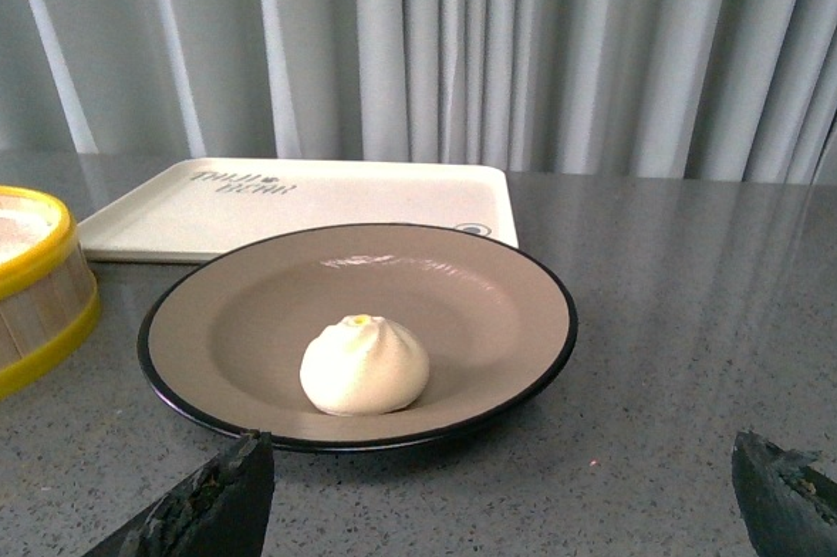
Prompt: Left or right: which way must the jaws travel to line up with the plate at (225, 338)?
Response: Going by the photo, left.

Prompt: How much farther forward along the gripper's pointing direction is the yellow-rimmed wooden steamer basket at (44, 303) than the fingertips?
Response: Around 21.1 centimeters to go.

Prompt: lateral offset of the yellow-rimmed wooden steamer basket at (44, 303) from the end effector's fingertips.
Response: Close to 24.2 centimeters to the left.

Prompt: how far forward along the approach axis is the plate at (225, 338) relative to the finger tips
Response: It's 19.1 centimeters.

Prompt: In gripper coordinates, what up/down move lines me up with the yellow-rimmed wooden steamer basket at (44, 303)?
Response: You'd move 8.5 centimeters down.

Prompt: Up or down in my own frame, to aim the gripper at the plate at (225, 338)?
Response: It's down in the gripper's frame.

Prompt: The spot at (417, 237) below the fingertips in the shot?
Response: No.

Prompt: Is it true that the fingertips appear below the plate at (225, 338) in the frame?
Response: Yes.

